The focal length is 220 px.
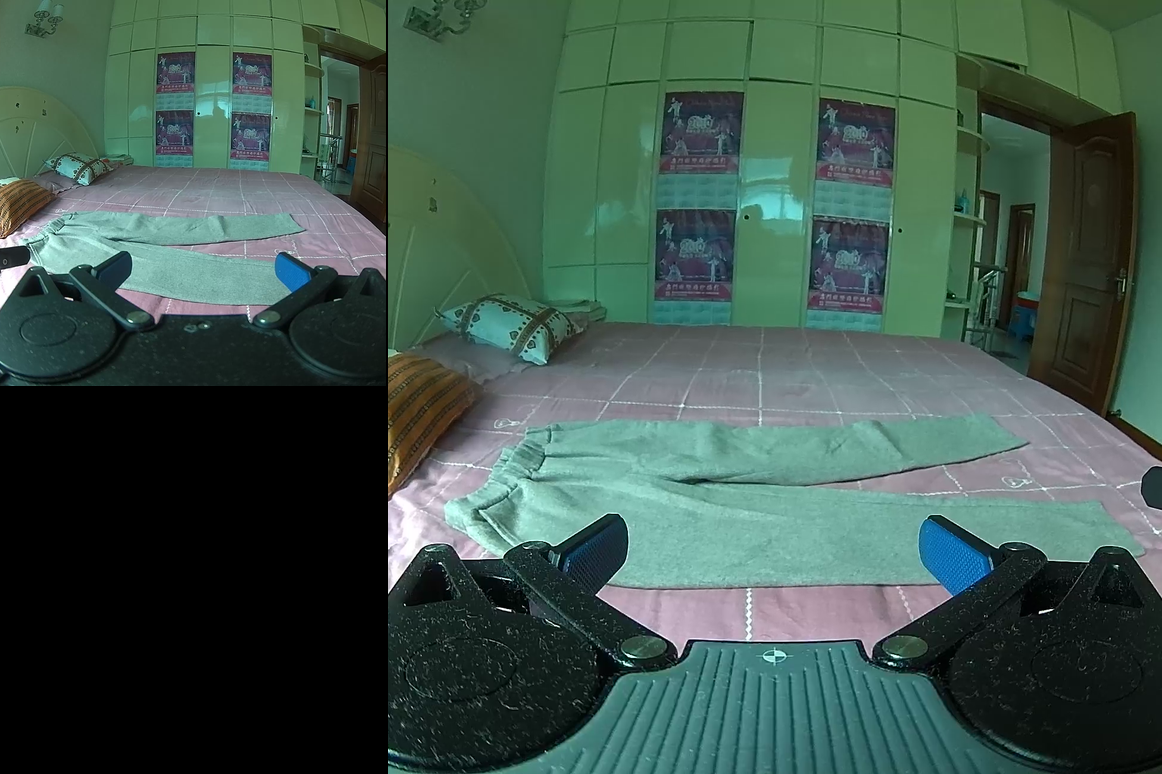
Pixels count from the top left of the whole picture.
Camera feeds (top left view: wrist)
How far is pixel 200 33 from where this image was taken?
1.841 metres

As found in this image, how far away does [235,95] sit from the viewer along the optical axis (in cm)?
201.3

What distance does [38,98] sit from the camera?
1200 millimetres

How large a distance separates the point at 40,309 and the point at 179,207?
86.1 cm

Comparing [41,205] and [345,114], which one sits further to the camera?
[345,114]

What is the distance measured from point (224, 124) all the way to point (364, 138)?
2000 mm

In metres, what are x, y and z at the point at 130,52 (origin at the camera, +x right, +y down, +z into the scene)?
(-0.679, -1.501, 1.973)

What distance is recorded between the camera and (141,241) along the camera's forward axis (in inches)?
25.82

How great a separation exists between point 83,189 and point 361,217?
141.8 centimetres

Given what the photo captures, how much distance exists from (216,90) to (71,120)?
4.523 feet

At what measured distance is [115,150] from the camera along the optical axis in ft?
7.584

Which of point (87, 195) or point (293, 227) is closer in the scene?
point (293, 227)

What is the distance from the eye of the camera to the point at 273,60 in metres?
1.844

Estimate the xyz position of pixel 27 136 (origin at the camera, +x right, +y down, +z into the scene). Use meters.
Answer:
(-1.117, -0.392, 1.161)

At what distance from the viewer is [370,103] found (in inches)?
80.20

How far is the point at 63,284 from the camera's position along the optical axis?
0.266 feet

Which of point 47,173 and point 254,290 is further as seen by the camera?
point 47,173
